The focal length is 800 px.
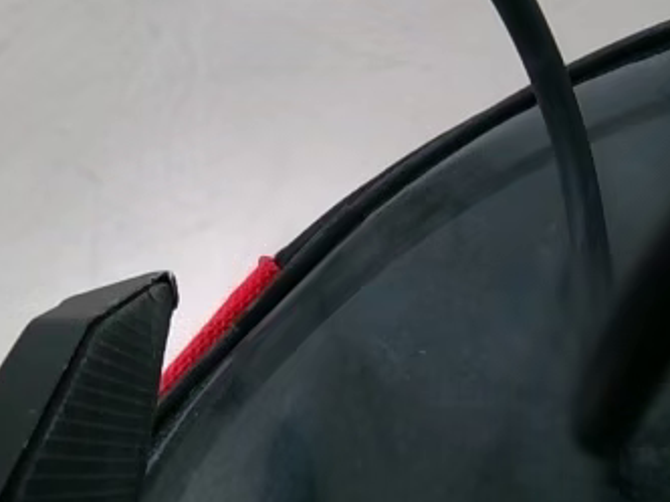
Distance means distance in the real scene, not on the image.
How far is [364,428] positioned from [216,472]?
0.87 inches

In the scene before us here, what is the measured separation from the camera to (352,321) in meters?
0.12

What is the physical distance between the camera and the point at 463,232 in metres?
0.13

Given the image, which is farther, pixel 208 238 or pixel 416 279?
pixel 208 238

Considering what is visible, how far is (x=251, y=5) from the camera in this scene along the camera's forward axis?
226mm

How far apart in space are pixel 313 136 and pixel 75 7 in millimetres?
119

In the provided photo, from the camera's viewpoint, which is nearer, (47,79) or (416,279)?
(416,279)

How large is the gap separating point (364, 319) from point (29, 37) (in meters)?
0.19

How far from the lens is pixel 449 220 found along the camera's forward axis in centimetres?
13.3

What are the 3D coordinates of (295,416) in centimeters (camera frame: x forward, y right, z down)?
(11.8, -0.6, 2.4)

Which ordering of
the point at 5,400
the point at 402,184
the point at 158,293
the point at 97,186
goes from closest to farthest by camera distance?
the point at 5,400, the point at 158,293, the point at 402,184, the point at 97,186

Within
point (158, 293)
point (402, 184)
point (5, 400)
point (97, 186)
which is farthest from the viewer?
point (97, 186)

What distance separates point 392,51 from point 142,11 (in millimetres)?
92

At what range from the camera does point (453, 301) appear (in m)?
0.12

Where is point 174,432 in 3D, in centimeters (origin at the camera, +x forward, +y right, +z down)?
(12.1, -2.4, 2.7)

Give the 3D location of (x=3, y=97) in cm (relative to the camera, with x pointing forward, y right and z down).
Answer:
(24.4, -10.2, -4.7)

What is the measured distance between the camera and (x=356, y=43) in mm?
201

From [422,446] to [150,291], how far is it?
0.133 ft

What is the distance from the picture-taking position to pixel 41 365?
73mm

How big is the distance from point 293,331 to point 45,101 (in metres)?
0.14

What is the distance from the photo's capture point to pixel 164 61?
0.23 meters

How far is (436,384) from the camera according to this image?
10.8 centimetres

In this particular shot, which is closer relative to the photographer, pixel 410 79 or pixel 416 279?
pixel 416 279
